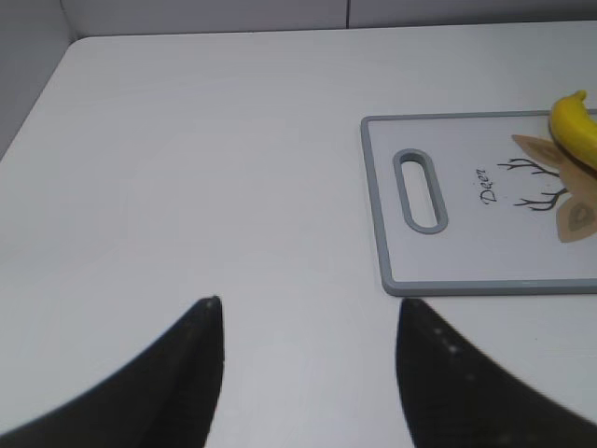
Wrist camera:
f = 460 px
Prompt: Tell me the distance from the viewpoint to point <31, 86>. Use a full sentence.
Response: From the viewpoint of this photo, point <31, 86> is 0.559m away.

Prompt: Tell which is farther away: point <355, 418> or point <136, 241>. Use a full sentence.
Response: Between point <136, 241> and point <355, 418>, the one that lies farther from the camera is point <136, 241>.

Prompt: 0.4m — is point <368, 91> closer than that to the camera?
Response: no

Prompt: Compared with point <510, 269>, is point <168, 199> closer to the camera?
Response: no

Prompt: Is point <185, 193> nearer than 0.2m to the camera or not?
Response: no

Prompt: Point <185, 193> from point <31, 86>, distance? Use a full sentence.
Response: The distance of point <185, 193> from point <31, 86> is about 0.268m.

